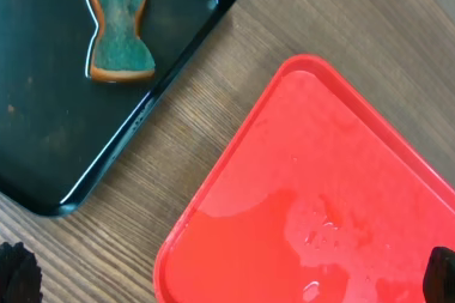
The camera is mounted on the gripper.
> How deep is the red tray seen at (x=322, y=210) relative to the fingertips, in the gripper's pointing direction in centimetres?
approx. 26.5 cm
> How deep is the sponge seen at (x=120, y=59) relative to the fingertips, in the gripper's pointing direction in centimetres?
approx. 23.6 cm
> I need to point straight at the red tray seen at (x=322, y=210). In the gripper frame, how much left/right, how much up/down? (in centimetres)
right by 9.8 cm, down by 18.5 cm
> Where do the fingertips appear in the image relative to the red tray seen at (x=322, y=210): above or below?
below
